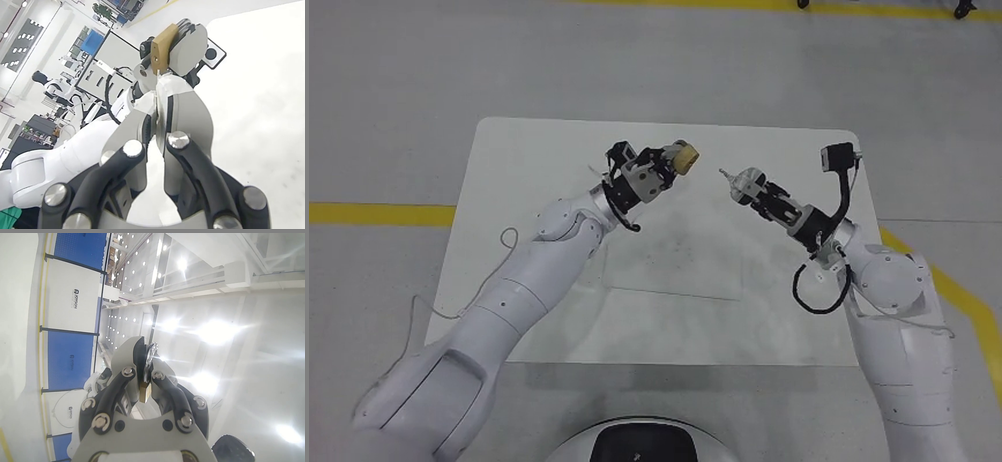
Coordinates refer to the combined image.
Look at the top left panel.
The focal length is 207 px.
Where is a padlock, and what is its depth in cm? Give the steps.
Position in the image: (162, 47)
Edges: (154, 74), (168, 26)
Apparent span = √((168 - 154)² + (74 - 26)²) = 50 px
True span ≈ 5.1 cm
Depth = focal length · true span / apparent span = 207 · 5.1 / 50 = 21.1 cm
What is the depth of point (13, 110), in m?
5.792
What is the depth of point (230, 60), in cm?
55.9
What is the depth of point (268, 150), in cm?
34.4
